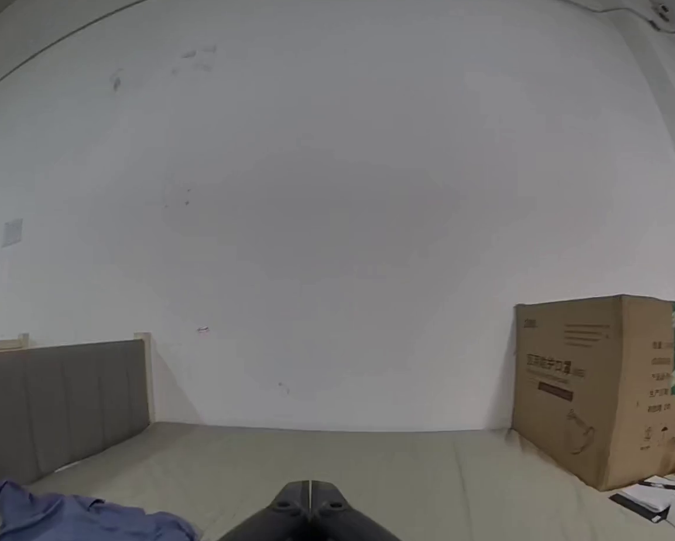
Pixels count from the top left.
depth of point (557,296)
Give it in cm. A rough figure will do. About 120 cm.
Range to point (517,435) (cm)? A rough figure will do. 103 cm or so.
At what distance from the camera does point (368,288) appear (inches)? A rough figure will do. Depth: 49 in.
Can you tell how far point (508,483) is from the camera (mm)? 653 mm, roughly.
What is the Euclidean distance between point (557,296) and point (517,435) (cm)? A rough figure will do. I get 58 cm.
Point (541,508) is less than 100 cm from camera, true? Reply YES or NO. YES
